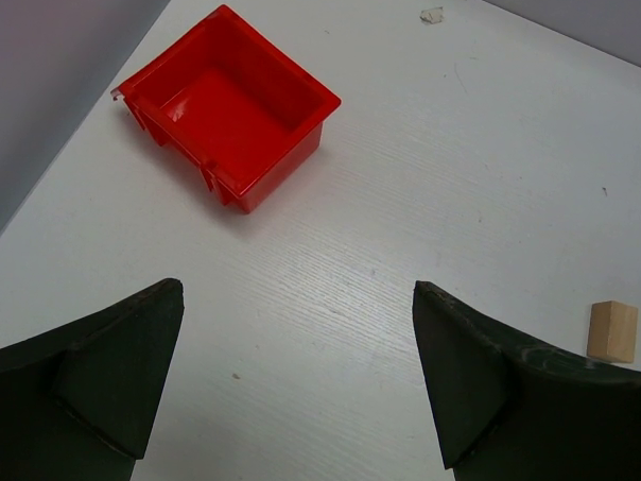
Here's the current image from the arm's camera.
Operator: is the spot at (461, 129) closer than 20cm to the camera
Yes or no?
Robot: no
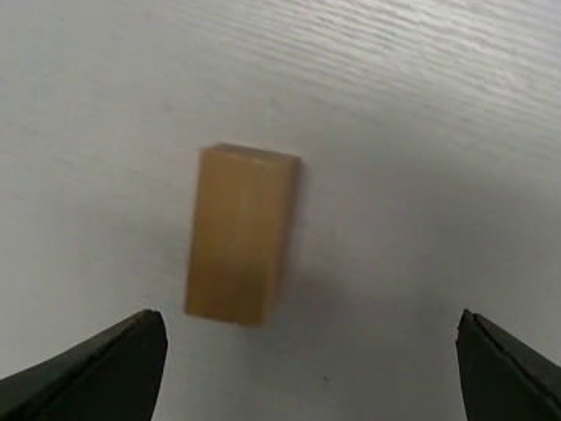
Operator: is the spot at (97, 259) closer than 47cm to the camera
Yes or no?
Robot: yes
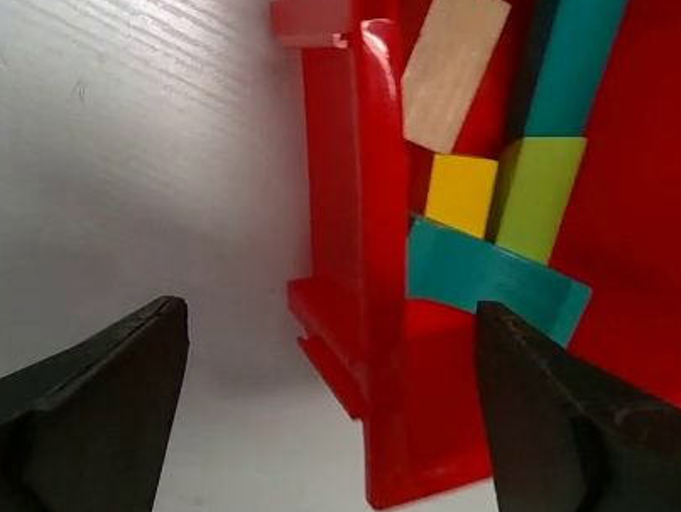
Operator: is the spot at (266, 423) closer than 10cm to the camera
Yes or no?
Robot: no
